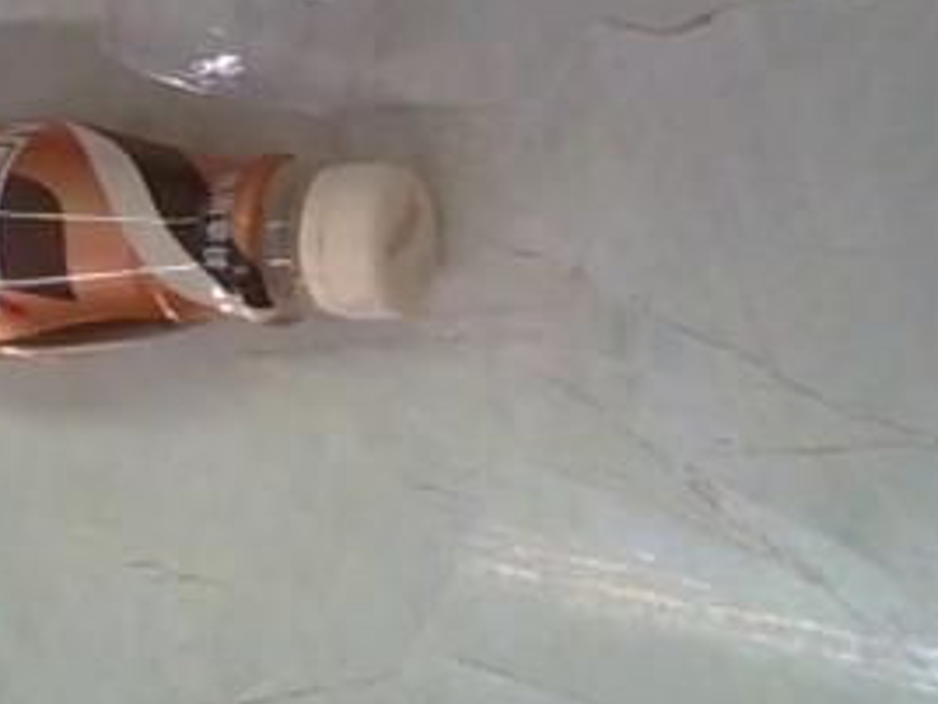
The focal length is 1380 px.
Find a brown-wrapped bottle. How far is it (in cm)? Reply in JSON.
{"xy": [50, 243], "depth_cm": 29.8}
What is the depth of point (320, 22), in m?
0.292
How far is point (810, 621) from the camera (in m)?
0.258
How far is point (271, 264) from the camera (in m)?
0.283
